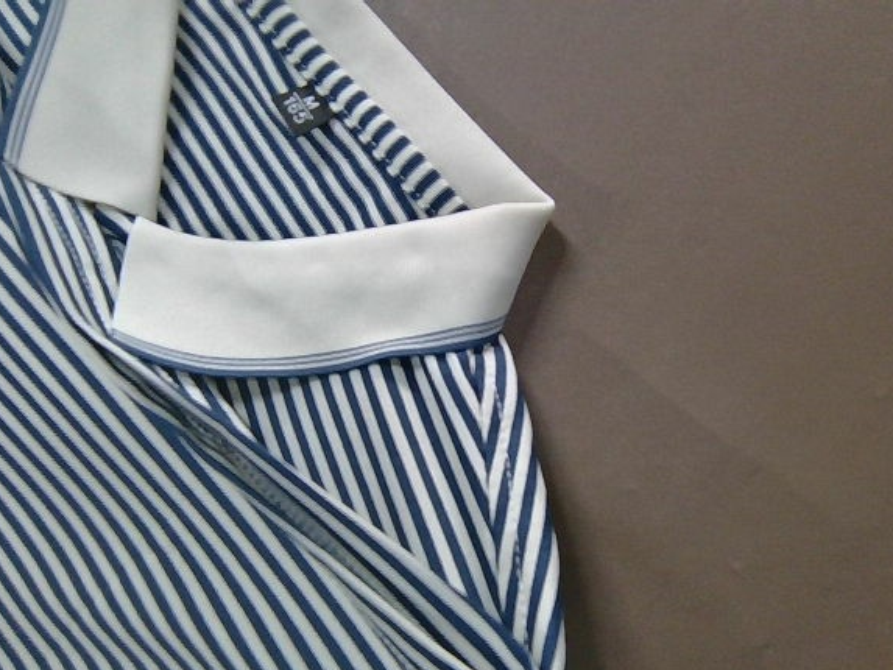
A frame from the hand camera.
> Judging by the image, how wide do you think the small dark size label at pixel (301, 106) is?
1.4 cm
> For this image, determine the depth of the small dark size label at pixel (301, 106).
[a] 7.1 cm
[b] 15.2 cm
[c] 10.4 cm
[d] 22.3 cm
d
